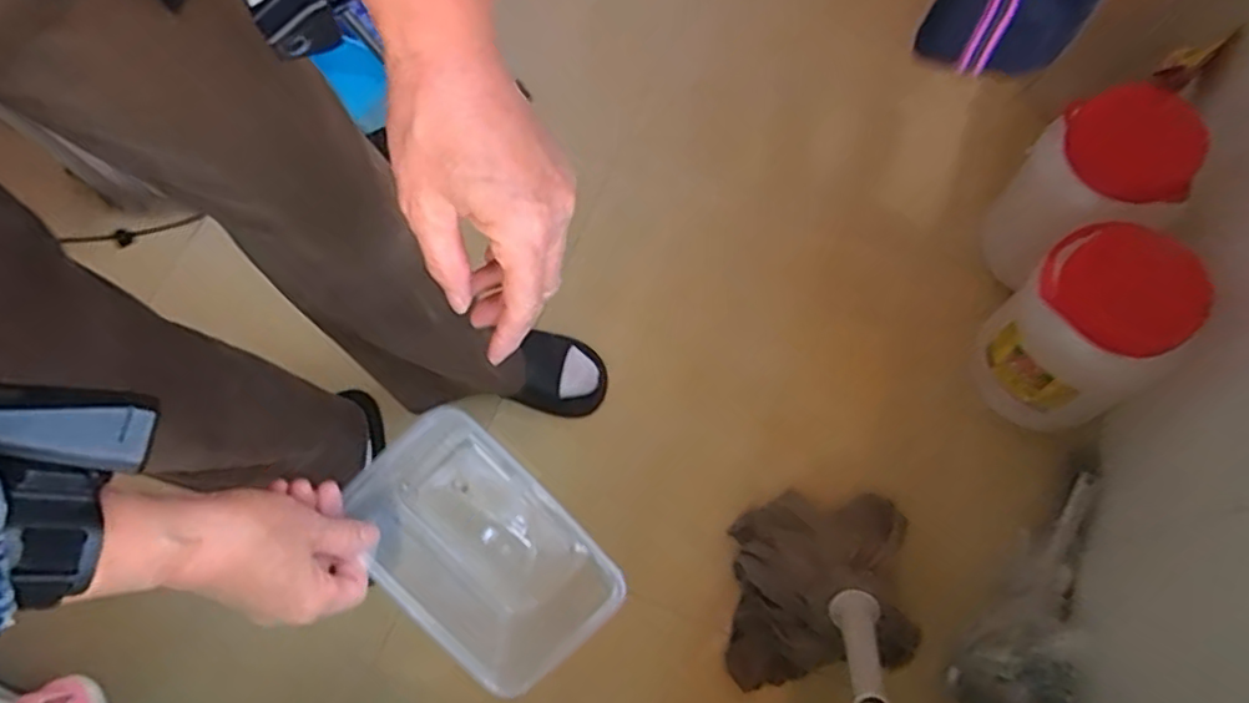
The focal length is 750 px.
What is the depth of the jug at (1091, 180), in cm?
96.2
